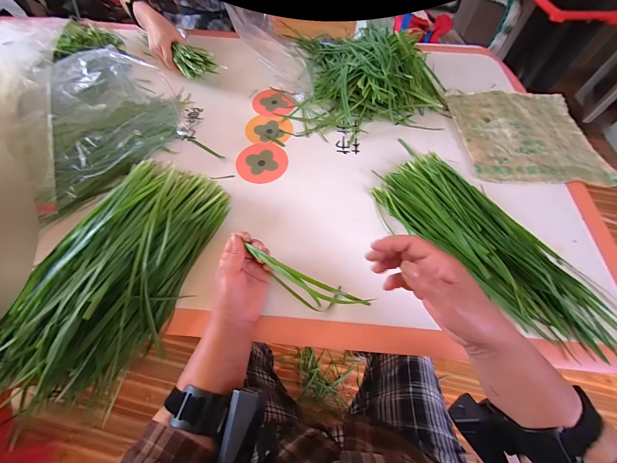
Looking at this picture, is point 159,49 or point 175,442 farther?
point 159,49

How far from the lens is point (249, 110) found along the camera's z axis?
1.844 feet

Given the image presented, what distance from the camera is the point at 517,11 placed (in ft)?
3.683

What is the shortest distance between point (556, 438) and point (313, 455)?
0.249m

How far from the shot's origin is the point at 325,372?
36.93 inches

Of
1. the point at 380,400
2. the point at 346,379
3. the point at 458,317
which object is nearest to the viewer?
the point at 458,317

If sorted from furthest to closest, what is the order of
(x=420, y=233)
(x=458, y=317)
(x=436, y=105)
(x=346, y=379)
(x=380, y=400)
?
1. (x=346, y=379)
2. (x=436, y=105)
3. (x=380, y=400)
4. (x=420, y=233)
5. (x=458, y=317)

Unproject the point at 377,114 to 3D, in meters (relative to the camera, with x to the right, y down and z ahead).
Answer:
(0.144, -0.244, 0.545)

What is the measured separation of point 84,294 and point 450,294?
1.317 ft

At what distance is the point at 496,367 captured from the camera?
0.235m

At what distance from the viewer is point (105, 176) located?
0.437 m

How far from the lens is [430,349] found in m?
0.353

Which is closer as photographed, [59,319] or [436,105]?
[59,319]

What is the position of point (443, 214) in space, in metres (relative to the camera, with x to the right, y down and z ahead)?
(0.213, -0.027, 0.415)

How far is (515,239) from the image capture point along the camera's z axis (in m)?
0.392

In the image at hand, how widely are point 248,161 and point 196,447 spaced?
410mm

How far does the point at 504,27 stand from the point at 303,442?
1683mm

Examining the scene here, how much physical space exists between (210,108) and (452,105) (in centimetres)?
52.5

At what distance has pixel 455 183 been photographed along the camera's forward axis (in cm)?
43.9

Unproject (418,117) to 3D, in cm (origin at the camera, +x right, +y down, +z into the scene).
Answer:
(23.5, -24.3, 55.9)

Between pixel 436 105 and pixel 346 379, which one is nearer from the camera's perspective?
pixel 436 105

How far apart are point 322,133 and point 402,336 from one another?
1.288 ft

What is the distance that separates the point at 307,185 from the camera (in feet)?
1.513
